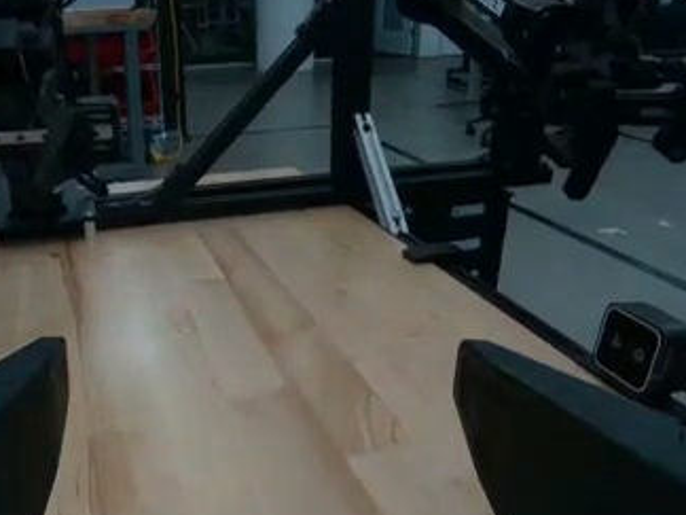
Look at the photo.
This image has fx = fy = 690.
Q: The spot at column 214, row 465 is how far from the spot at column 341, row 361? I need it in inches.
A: About 5.6 inches.
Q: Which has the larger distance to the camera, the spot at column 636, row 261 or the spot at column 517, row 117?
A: The spot at column 636, row 261 lies farther out.
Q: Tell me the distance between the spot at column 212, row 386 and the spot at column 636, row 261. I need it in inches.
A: 112.8 inches
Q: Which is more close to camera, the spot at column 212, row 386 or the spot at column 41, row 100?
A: The spot at column 212, row 386 sits closer.
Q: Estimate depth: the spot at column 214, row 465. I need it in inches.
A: 15.2 inches from the camera.
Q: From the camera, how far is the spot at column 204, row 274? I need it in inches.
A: Around 24.8 inches.
